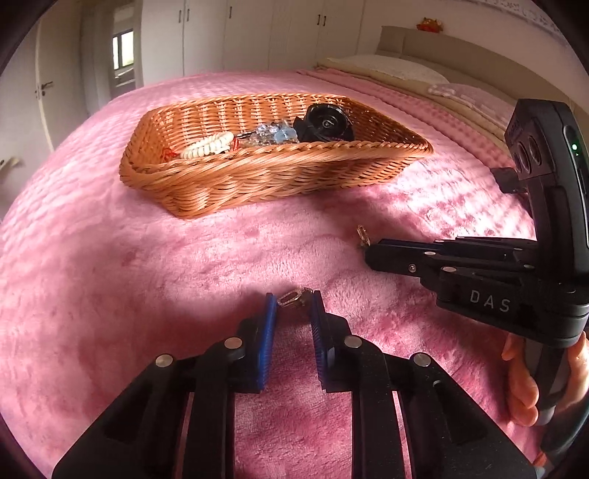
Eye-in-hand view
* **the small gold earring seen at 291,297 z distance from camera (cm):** 13.0
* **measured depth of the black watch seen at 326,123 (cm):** 23.4
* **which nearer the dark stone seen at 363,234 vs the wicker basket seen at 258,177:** wicker basket
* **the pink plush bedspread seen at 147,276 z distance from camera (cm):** 12.5
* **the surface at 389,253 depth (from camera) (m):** 0.137
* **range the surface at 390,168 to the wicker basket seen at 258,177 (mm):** 137
